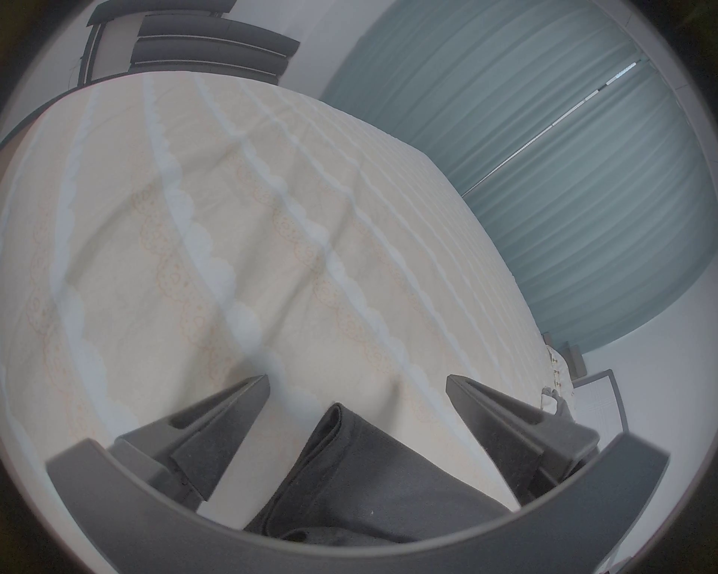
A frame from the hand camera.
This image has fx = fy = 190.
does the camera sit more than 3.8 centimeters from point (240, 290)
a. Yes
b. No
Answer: a
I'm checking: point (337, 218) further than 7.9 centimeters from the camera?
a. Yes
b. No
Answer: a
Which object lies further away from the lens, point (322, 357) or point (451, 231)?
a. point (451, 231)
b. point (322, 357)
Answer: a
